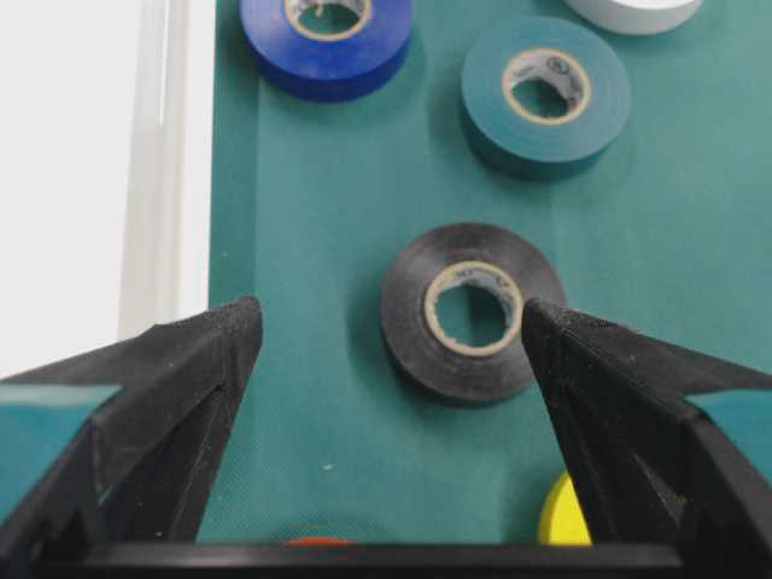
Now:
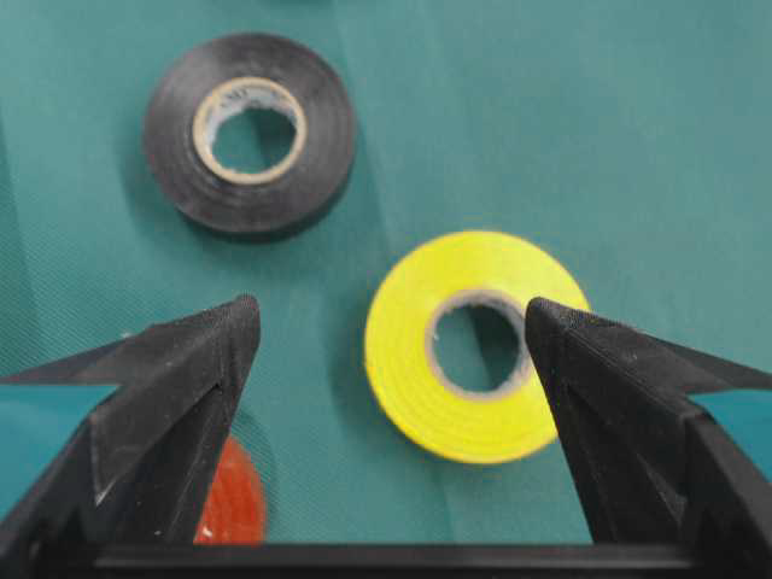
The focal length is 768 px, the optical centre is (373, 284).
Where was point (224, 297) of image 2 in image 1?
[420, 451]
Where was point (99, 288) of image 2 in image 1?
[310, 420]
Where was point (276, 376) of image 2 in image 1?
[456, 535]
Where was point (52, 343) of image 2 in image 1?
[260, 462]
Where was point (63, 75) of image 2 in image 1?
[311, 228]
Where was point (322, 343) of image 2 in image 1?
[502, 512]
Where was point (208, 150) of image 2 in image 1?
[435, 318]
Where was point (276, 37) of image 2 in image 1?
[508, 233]
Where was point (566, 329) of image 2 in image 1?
on the gripper
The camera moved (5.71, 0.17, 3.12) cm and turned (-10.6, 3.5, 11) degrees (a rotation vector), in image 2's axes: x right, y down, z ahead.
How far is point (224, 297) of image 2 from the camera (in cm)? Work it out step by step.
In image 1: (420, 451)
Lens distortion: small
Corrected for the turn = (420, 451) rotated by (10.6, -3.5, -11) degrees = (389, 300)
Disparity in x = 389 − 224 = 165 px
Pixels from centre = 389 − 373 = 16 px
Depth = (focal length × move right − pixels from centre × move ahead) ÷ disparity = (768 × 5.71 − 16 × 3.12) ÷ 165 = (4385.28 − 49.92) ÷ 165 = 4335.36 ÷ 165 = 26.3 cm
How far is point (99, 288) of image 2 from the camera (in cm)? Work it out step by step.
In image 1: (310, 420)
Lens distortion: small
Corrected for the turn = (310, 420) rotated by (10.6, -3.5, -11) degrees = (277, 292)
Disparity in x = 277 − 99 = 178 px
Pixels from centre = 277 − 373 = -96 px
Depth = (focal length × move right − pixels from centre × move ahead) ÷ disparity = (768 × 5.71 − (-96) × 3.12) ÷ 178 = (4385.28 − (-299.52)) ÷ 178 = 4684.8 ÷ 178 = 26.3 cm
